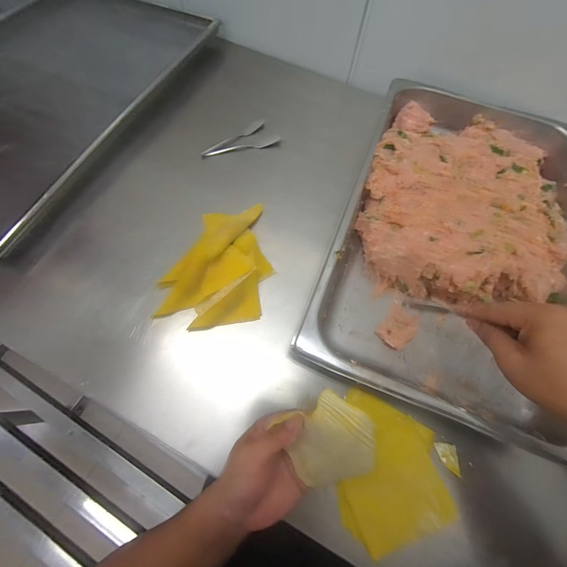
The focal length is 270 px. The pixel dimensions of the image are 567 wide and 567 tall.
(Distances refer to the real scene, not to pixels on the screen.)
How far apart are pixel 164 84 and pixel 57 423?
985 mm

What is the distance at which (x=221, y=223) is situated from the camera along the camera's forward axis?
382mm

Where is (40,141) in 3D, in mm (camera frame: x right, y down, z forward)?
(-491, -288, 542)

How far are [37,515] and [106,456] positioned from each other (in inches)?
8.60

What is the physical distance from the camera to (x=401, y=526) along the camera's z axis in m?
0.27

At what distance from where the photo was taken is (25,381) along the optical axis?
673 millimetres

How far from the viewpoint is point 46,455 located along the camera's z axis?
83.7 cm

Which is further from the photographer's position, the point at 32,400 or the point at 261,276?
the point at 32,400

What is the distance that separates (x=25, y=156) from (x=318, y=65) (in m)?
0.73

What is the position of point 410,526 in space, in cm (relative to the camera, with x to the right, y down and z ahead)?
(13.0, 24.7, 27.3)

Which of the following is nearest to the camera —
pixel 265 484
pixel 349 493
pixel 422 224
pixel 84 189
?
pixel 265 484

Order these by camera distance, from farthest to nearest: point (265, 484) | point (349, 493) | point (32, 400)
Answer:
point (32, 400), point (349, 493), point (265, 484)

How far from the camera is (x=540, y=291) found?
330mm

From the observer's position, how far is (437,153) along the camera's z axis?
1.278 feet

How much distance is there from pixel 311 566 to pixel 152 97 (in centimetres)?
77.5

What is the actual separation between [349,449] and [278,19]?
0.93 metres

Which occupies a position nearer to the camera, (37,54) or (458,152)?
(458,152)

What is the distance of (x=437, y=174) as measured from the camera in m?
0.37

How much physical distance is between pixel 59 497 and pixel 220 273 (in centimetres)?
112.4

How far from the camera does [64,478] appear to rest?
2.955ft

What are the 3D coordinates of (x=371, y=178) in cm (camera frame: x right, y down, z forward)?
(12.7, -15.2, 38.8)

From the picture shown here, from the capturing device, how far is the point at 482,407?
309mm

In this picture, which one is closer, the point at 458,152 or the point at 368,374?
the point at 368,374
